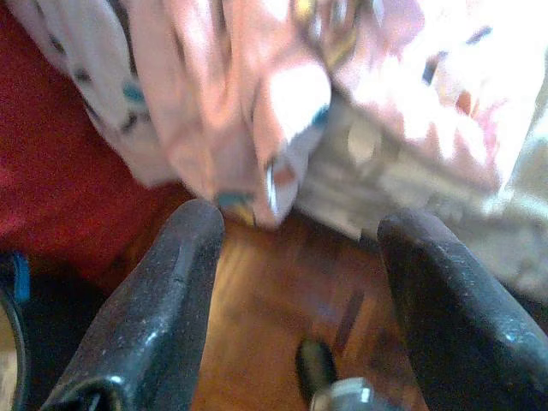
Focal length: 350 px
Let me know whether the wooden floor at [275, 317] is farther from the camera than 2000 millimetres. True or false?
false
Tell me which of point [55, 174] and point [173, 58] is more distant from the lens.
point [55, 174]
Is point [258, 161] set back farther from the camera than point [57, 77]? True or false?
false
The wooden floor at [275, 317] is how far from point [57, 77], in mm?
Around 523 millimetres.
Camera-to-point [367, 145] range, in mm?
Looks like 307 millimetres.
Please report the distance between the lens and point [98, 44]. In mm, please.
327 millimetres or so.
What's the range from the camera to point [271, 261], in mm?
Point [271, 261] sits about 700 millimetres away.
